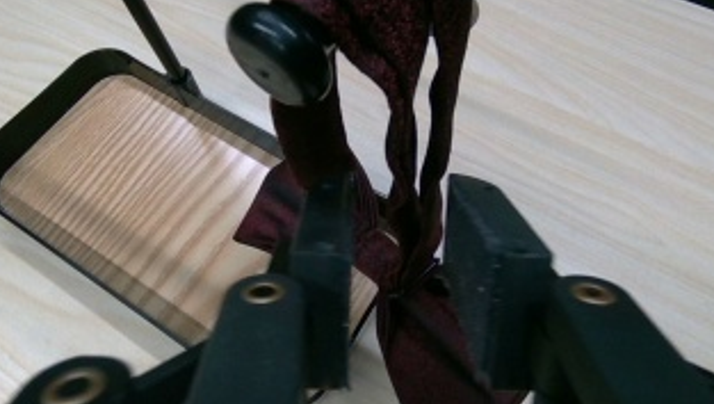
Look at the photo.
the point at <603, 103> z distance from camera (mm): 275
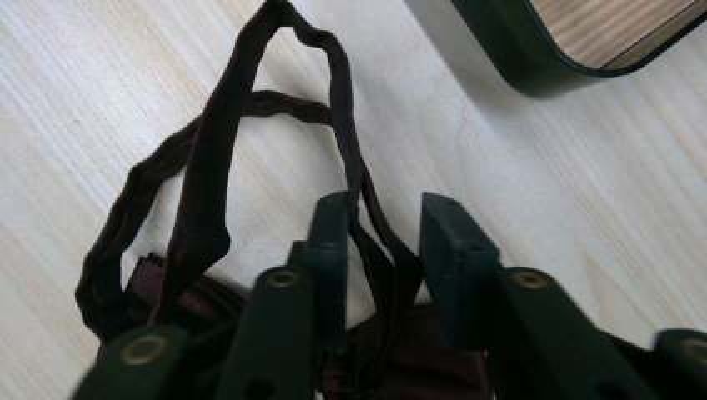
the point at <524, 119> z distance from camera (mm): 123
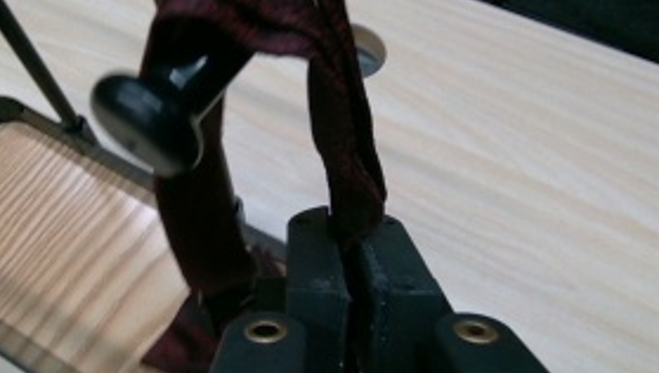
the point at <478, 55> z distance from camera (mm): 328
